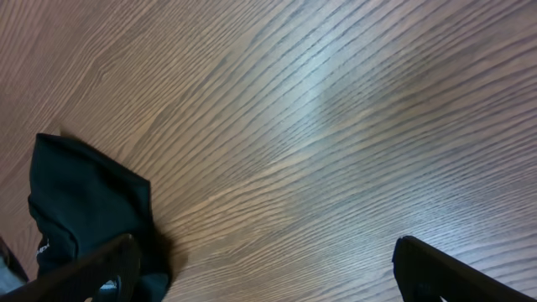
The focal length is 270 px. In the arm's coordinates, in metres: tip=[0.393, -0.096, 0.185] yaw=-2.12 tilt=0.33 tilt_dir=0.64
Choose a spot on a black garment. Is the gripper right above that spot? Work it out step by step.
Black garment: at (90, 197)
Going straight down, the gripper lands at: (325, 128)
Error right in the image ≈ -0.321 m
Error up in the image ≈ -0.121 m
Image right, in the arm's axes = (cos(yaw), sin(yaw)) = (cos(-2.12), sin(-2.12)) = (-0.522, -0.853)
Image up, in the arm's axes = (-sin(yaw), cos(yaw)) = (0.853, -0.522)
Move = error right * image right + error up * image up = -0.321 * (-0.522, -0.853) + (-0.121) * (0.853, -0.522) = (0.064, 0.337) m
Target = tip + move = (0.393, -0.096) + (0.064, 0.337) = (0.457, 0.241) m
Length of the move = sqrt(0.064^2 + 0.337^2) = 0.343 m
Lined up (within 0.02 m)? 0.343 >= 0.02, so no
